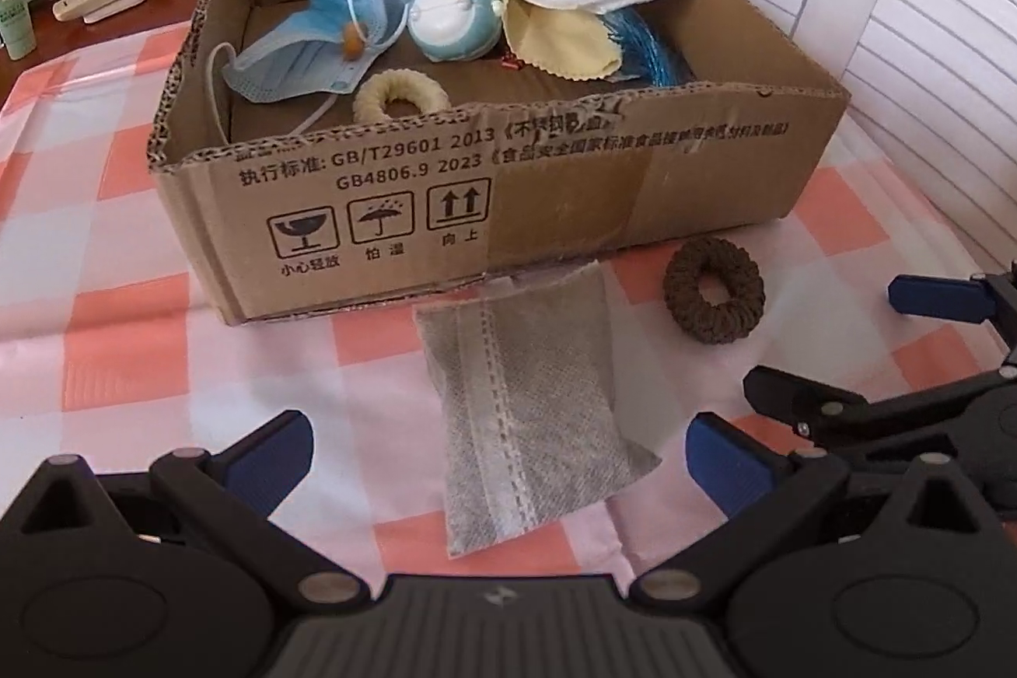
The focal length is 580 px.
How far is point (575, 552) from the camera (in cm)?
15.6
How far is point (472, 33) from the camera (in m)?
0.251
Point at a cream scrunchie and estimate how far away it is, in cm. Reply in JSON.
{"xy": [391, 85], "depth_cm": 24.0}
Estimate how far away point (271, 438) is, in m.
0.110
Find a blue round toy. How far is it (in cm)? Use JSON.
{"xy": [456, 12], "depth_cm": 24.5}
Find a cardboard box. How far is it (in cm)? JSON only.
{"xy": [538, 166], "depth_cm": 17.4}
